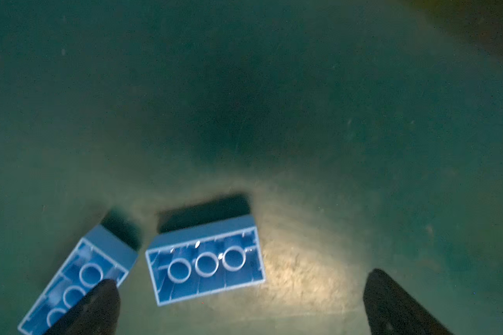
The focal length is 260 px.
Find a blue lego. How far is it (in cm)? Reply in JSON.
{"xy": [206, 259], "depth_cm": 16.0}
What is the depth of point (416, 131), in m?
0.17
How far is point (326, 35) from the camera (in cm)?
16.4
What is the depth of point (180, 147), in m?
0.17
